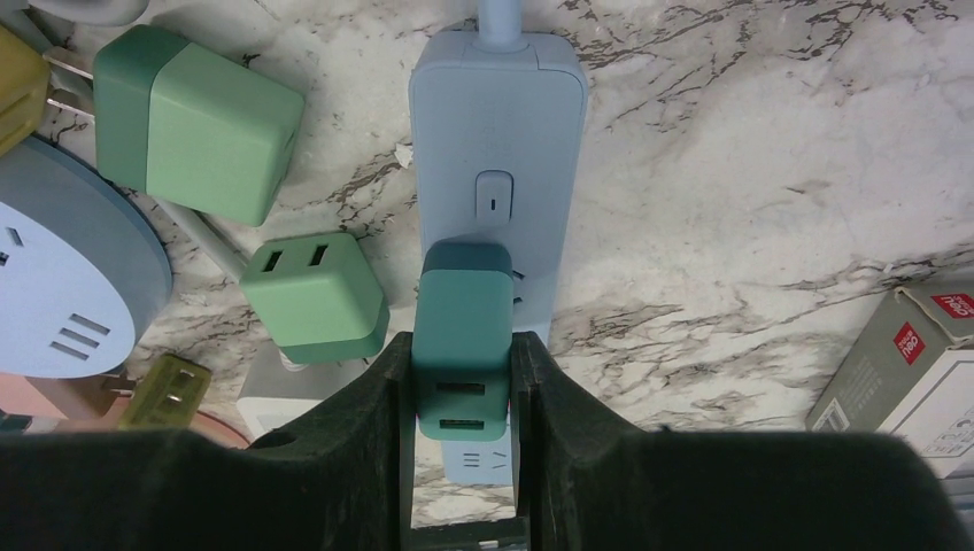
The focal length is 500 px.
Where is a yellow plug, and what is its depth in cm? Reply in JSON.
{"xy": [25, 74], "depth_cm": 12.6}
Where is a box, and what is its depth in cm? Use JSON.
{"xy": [901, 387], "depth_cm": 19.7}
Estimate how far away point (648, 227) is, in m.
0.182
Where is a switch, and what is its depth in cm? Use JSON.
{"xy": [495, 183], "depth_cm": 13.6}
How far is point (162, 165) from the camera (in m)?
0.136
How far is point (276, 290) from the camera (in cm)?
17.1
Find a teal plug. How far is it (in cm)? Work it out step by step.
Location: (464, 309)
Edges: (458, 440), (464, 245)
Apparent span = √((464 − 458)² + (440 − 245)²) = 195 px
Real span ≈ 5.7 cm
Distance from the camera = focal length × real span ÷ apparent span = 500 × 5.7 ÷ 195 = 14.6 cm
